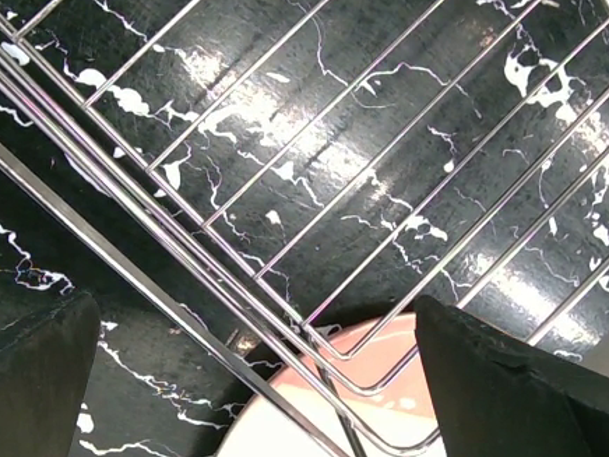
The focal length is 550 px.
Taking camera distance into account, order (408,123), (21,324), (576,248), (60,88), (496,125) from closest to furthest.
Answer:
(21,324) < (60,88) < (408,123) < (496,125) < (576,248)

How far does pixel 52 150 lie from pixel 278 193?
0.308 feet

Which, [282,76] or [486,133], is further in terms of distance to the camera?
[486,133]

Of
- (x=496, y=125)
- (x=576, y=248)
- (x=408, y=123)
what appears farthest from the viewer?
(x=576, y=248)

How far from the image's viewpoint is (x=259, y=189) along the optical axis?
235 millimetres

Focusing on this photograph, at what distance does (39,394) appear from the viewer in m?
0.10

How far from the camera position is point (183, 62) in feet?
0.70

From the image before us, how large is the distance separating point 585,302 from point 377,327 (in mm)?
145

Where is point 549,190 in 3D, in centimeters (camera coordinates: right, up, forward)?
(12.7, 2.0, 29.3)

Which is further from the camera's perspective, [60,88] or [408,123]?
[408,123]

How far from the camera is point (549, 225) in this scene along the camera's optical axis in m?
0.30

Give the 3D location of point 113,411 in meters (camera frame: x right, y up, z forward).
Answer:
(-0.084, -0.081, 0.233)

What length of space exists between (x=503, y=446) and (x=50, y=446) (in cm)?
9.0

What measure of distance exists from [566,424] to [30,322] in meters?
0.10

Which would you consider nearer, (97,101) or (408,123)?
(97,101)

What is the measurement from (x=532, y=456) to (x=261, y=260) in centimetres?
16.5

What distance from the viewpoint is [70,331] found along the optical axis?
0.12 m

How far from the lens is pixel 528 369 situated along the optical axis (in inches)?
3.75

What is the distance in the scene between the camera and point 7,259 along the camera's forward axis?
8.04 inches

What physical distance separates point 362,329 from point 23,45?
183 mm

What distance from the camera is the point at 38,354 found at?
0.10m

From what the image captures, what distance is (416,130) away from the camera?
0.843 feet

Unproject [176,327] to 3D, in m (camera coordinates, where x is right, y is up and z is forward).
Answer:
(-0.056, -0.043, 0.235)
